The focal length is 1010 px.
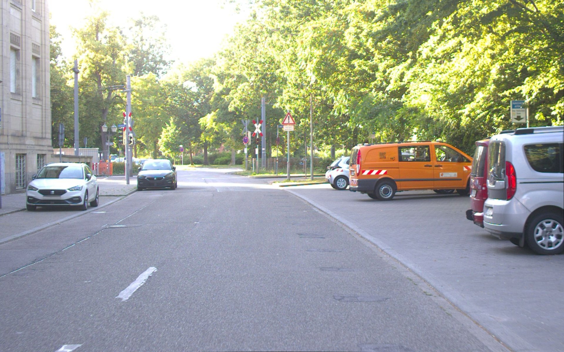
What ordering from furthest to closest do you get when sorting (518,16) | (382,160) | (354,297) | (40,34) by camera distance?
(40,34), (382,160), (518,16), (354,297)

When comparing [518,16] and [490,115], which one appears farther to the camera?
[490,115]

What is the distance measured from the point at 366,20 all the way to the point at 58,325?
1463 inches

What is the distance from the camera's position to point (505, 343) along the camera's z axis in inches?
334

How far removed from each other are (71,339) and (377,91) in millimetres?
36873

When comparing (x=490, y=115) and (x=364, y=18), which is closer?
(x=490, y=115)

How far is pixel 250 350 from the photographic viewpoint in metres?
7.94

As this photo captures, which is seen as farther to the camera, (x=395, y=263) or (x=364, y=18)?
(x=364, y=18)

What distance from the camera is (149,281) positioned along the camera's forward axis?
12367mm

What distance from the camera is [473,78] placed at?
31889 mm

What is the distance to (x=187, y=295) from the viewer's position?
11.1m

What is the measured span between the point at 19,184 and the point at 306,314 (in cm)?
3017

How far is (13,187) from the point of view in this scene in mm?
37192

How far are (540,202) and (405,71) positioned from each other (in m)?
24.6

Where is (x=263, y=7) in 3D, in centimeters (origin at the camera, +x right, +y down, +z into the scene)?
(-108, -1084, 6654)

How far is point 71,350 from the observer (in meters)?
7.98

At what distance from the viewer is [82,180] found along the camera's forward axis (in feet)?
99.4

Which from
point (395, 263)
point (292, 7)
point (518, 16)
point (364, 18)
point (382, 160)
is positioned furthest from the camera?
point (292, 7)

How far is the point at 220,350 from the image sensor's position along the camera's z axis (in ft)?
25.9

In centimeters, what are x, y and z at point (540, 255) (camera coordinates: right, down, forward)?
(385, 122, 1485)

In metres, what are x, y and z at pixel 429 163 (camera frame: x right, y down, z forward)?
(5.05, -0.29, 34.14)

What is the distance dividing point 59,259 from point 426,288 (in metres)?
6.40

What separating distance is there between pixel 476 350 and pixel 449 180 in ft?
87.1
